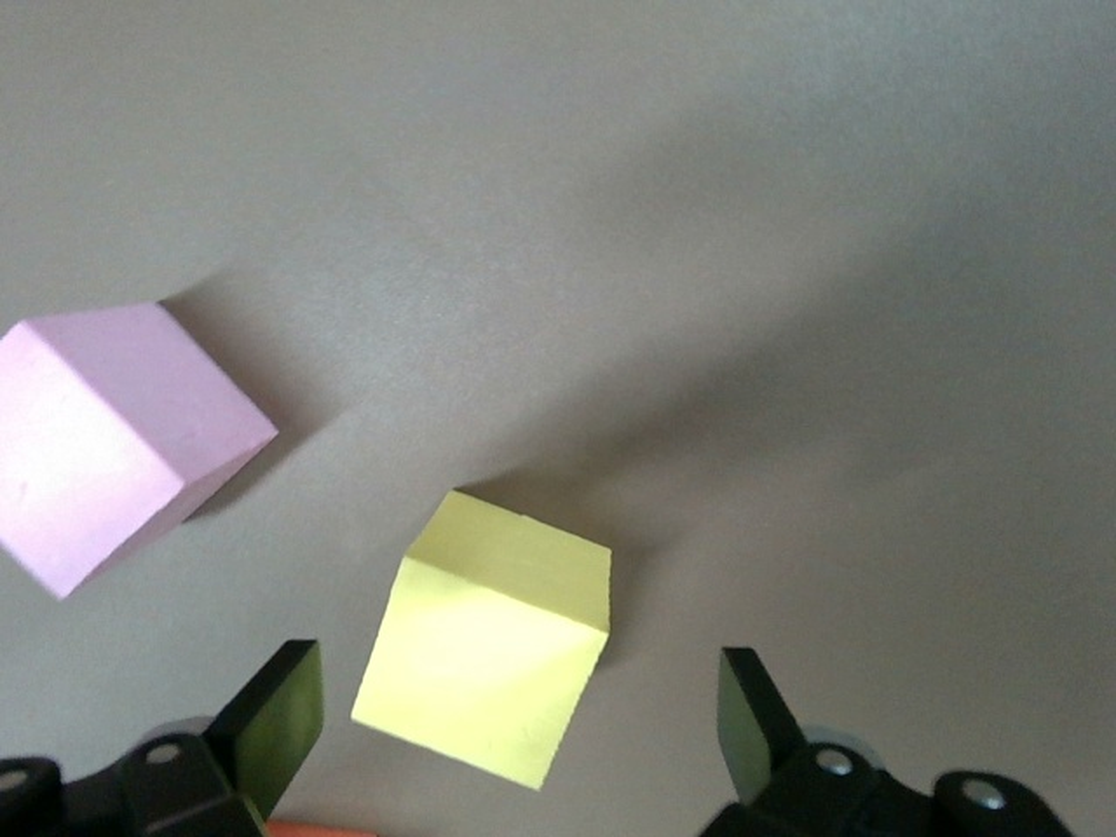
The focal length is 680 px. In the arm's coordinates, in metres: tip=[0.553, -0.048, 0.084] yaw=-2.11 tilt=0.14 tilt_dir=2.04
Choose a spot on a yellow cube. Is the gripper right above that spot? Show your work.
Yellow cube: at (489, 635)
Spot straight below the gripper: (536, 616)
Gap right in the picture ≈ -0.015 m
Gap up in the picture ≈ -0.006 m
Picture right, in the arm's axes = (cos(yaw), sin(yaw)) = (cos(-2.11), sin(-2.11)) = (-0.513, -0.858)
Picture up, in the arm's axes = (-sin(yaw), cos(yaw)) = (0.858, -0.513)
Move = gap right * picture right + gap up * picture up = -0.015 * (-0.513, -0.858) + (-0.006) * (0.858, -0.513) = (0.003, 0.016) m
New position = tip + move = (0.553, -0.048) + (0.003, 0.016) = (0.556, -0.032) m
Distance to move = sqrt(0.003^2 + 0.016^2) = 0.016 m
Lined up (within 0.02 m)? 0.016 < 0.02, so yes
